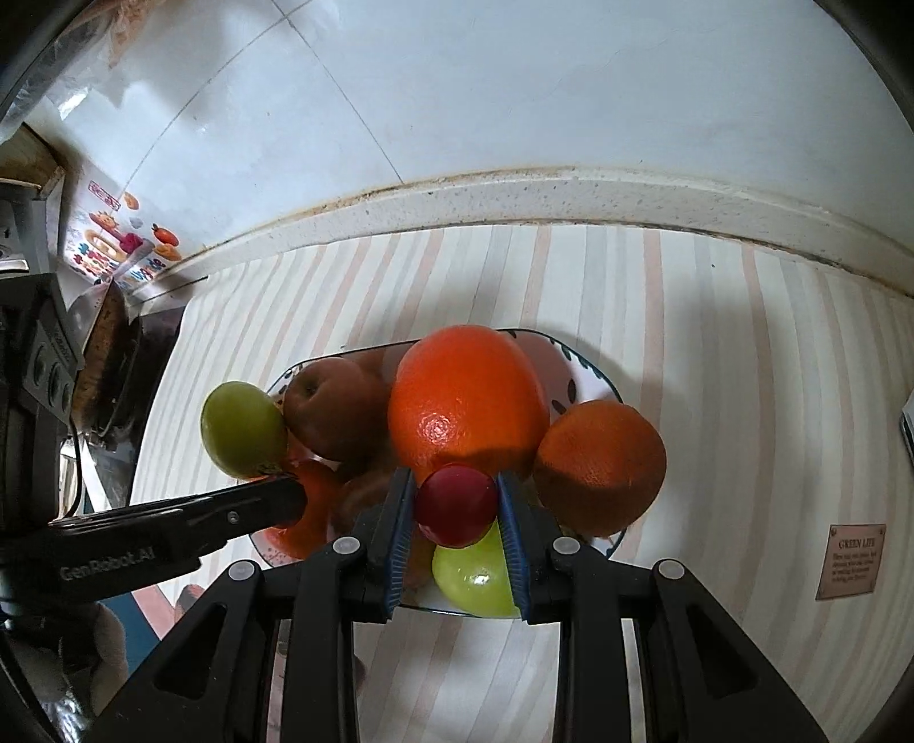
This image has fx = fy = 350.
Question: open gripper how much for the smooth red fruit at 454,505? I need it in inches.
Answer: Roughly 1.1 inches.

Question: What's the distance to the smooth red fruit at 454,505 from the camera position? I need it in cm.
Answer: Roughly 10.9 centimeters.

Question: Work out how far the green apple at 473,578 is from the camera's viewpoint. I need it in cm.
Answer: Roughly 12.7 centimeters.

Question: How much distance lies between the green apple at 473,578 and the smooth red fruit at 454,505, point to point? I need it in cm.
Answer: Roughly 4.4 centimeters.

